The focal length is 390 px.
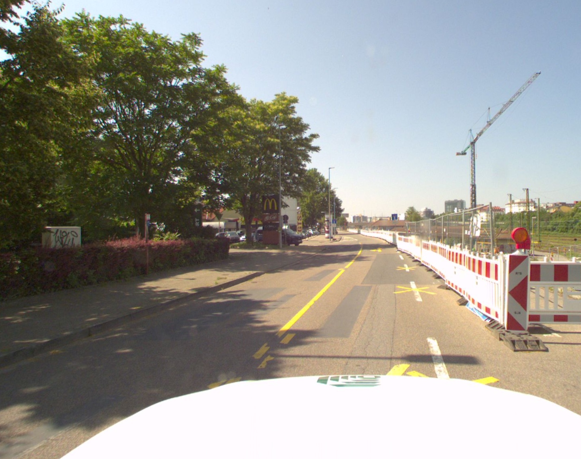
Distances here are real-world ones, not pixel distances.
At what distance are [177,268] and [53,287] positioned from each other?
563cm

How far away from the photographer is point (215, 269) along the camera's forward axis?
16.3 m

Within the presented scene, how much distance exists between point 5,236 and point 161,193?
10.3 meters

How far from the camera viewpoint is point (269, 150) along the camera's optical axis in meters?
32.3

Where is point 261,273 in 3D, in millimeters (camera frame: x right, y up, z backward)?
(-981, -1628, -15187)

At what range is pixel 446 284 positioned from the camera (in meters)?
9.47

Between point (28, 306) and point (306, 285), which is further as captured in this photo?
point (306, 285)

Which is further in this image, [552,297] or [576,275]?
[552,297]

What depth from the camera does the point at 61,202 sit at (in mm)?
10173

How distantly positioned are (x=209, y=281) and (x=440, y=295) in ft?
22.8

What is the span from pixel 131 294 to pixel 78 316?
2.46 meters

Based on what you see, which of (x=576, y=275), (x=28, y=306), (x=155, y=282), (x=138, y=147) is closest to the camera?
(x=576, y=275)

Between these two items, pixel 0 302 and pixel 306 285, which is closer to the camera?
pixel 0 302

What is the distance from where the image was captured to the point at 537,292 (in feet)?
28.2

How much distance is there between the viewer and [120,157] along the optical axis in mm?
27422

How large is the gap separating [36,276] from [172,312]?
12.2 feet

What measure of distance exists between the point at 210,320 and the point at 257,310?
3.37 feet

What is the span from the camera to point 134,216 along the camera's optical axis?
21.6m

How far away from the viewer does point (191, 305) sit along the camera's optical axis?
896cm

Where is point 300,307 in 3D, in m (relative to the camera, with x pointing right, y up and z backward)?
(0.26, -1.54, -7.89)

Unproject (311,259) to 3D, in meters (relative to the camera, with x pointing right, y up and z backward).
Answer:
(1.38, -1.66, -22.28)

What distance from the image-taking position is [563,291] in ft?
27.9

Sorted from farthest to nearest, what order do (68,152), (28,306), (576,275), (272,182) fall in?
(272,182) → (68,152) → (28,306) → (576,275)
